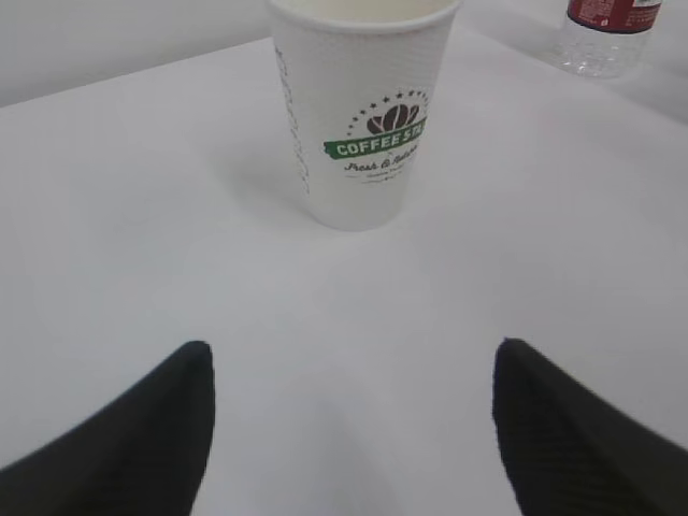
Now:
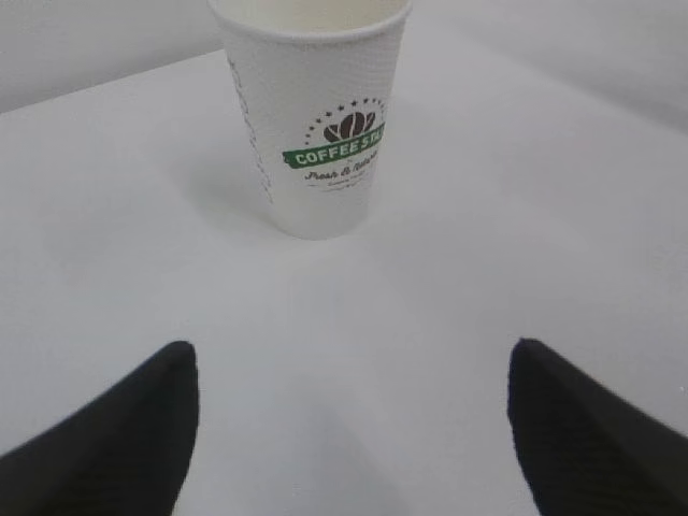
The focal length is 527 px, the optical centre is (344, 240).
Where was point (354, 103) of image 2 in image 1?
[399, 95]
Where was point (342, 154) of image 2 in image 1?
[383, 146]
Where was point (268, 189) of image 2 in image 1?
[306, 179]
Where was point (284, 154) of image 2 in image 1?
[325, 144]
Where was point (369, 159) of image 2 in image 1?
[409, 153]
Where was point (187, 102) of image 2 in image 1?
[228, 90]
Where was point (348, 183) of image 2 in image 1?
[387, 175]
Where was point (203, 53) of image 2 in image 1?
[245, 41]
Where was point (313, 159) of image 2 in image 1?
[354, 150]
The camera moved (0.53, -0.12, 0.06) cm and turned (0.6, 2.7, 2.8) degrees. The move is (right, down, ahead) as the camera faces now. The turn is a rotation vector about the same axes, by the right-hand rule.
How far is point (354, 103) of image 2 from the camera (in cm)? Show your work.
Same point in image 1: (399, 95)
Lens distortion: small
With the camera's turn undone = (399, 95) rotated by (-0.6, -2.7, -2.8) degrees = (367, 100)
Disparity in x = 367 − 354 = 13 px
Pixels from centre = 367 − 344 = 23 px
Depth = (focal length × move right − pixels from centre × move ahead) / disparity = (527 × 0.53 − 23 × 0.06) / 13 = (279.31 − 1.38) / 13 = 277.93 / 13 = 21.4 cm
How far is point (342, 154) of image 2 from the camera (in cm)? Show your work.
Same point in image 1: (383, 146)
Lens distortion: small
With the camera's turn undone = (383, 146) rotated by (-0.6, -2.7, -2.8) degrees = (354, 151)
Disparity in x = 354 − 342 = 12 px
Pixels from centre = 354 − 344 = 10 px
Depth = (focal length × move right − pixels from centre × move ahead) / disparity = (527 × 0.53 − 10 × 0.06) / 12 = (279.31 − 0.6) / 12 = 278.71 / 12 = 23.2 cm
